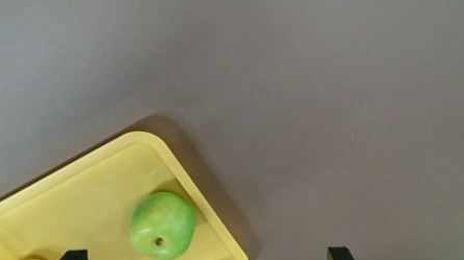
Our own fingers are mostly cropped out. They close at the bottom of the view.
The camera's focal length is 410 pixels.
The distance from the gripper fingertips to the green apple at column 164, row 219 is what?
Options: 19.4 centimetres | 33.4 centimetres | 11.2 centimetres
33.4 centimetres
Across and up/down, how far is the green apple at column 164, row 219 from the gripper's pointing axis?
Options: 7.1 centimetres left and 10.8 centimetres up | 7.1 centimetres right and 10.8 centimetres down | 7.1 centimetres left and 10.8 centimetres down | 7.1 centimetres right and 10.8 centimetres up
7.1 centimetres left and 10.8 centimetres down
